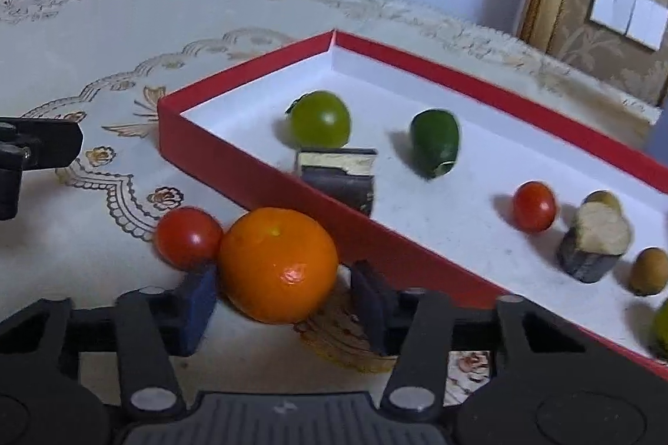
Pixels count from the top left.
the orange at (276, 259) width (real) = 4.3 cm
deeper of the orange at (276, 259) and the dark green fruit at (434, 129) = the dark green fruit
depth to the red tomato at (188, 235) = 16.5 cm
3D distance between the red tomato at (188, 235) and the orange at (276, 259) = 4.0 cm
